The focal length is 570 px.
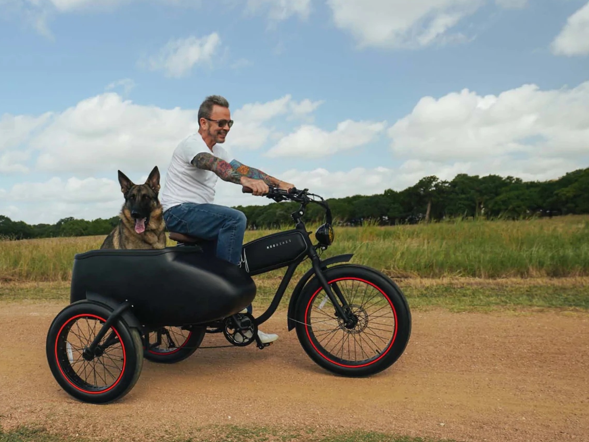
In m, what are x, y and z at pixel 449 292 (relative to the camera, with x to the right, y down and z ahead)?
(2.39, 1.11, 9.35)

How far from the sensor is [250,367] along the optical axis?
16.9 ft

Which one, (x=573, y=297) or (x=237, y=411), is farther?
(x=573, y=297)

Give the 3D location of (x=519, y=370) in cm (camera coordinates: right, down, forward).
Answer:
(186, 125, 506)

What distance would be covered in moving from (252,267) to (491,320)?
134 inches

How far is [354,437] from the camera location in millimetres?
3583

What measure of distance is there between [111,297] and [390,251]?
844 cm

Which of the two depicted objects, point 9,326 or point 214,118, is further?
point 9,326

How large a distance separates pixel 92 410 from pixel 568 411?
333cm

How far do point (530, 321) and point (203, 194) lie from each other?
4205 millimetres

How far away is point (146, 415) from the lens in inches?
155

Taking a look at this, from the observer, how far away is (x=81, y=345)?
5.42 metres

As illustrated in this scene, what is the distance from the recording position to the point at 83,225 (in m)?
25.4

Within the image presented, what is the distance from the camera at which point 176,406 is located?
4.13 m

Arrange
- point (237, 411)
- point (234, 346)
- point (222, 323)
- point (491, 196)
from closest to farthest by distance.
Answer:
point (237, 411) < point (222, 323) < point (234, 346) < point (491, 196)

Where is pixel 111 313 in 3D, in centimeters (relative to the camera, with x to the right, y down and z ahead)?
(-142, 72, 433)

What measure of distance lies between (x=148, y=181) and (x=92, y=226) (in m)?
19.7

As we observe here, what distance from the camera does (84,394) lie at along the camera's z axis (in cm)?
428

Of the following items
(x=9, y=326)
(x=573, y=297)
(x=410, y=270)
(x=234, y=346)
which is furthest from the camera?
(x=410, y=270)

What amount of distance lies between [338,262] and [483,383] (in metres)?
1.49

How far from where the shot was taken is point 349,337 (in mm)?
5707

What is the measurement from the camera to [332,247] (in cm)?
1408

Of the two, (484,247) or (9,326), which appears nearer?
(9,326)
